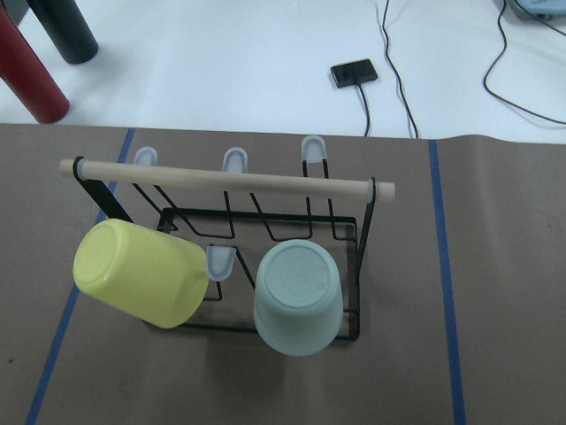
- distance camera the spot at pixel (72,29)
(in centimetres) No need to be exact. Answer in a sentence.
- Measured from the camera, the spot at pixel (72,29) is 73 centimetres away.
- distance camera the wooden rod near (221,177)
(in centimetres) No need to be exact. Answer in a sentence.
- Measured from the camera, the wooden rod near (221,177) is 30 centimetres away.
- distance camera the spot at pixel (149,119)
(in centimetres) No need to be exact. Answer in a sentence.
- Measured from the camera, the spot at pixel (149,119) is 71 centimetres away.
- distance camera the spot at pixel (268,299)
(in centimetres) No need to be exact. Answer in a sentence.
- Measured from the camera, the spot at pixel (268,299) is 28 centimetres away.
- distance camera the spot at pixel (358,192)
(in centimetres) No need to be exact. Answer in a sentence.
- Measured from the camera, the spot at pixel (358,192) is 29 centimetres away.
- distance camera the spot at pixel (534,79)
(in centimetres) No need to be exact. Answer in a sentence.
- Measured from the camera, the spot at pixel (534,79) is 71 centimetres away.
